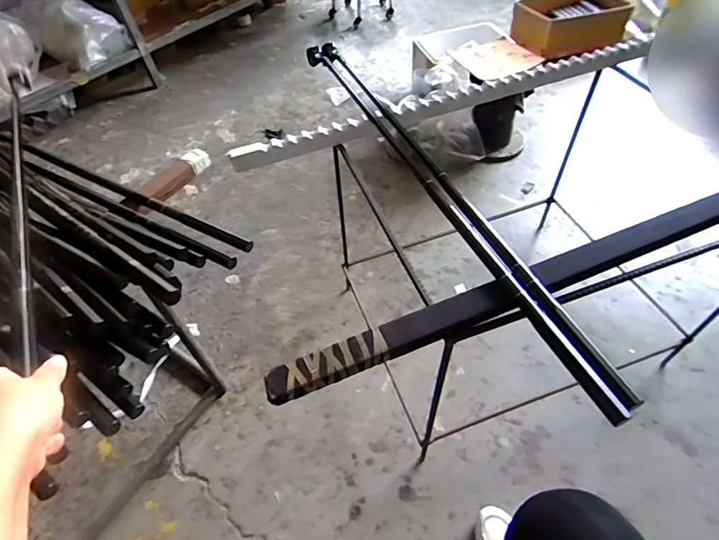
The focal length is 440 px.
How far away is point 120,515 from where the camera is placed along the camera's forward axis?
0.881m

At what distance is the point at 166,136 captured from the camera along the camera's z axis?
5.498 feet

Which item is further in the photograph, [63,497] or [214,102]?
[214,102]

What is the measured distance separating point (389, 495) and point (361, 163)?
0.964m

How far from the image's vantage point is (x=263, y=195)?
146.3 centimetres

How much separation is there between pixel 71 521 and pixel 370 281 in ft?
2.778

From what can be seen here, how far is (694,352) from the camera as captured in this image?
92.7cm

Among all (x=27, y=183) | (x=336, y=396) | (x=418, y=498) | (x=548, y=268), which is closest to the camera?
(x=548, y=268)

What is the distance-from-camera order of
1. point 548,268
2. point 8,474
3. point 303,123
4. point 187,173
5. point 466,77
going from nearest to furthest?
point 8,474 < point 548,268 < point 187,173 < point 466,77 < point 303,123

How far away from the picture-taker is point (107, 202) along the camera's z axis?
0.672 metres

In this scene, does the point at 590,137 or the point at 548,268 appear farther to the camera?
the point at 590,137

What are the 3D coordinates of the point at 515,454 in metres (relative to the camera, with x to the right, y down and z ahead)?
(0.312, 0.369, 0.871)

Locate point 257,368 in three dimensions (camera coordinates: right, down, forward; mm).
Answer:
(-250, 239, 1065)

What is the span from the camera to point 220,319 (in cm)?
116.7

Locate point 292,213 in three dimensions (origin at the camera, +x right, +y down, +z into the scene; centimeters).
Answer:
(-21.3, -17.9, 138.4)

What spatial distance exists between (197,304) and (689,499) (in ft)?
3.817

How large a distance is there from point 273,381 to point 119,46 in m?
1.843

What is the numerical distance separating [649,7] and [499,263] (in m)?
1.440

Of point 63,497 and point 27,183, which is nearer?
point 27,183

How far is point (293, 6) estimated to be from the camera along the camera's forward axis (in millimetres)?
2161

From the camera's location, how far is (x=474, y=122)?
1.308 metres

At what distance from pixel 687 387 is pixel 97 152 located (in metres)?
2.003

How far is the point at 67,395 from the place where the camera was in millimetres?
452
